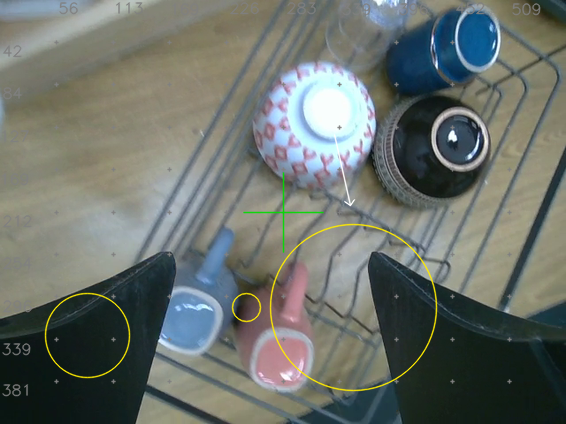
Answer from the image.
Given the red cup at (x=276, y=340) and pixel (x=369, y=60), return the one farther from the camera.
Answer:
pixel (x=369, y=60)
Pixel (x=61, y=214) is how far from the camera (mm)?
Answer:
318 millimeters
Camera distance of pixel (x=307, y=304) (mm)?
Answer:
353 millimeters
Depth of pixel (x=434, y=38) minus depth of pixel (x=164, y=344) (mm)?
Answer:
58 millimeters
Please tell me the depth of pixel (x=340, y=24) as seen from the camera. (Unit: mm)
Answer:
308 millimeters
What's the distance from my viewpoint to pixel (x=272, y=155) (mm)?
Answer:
304 millimeters
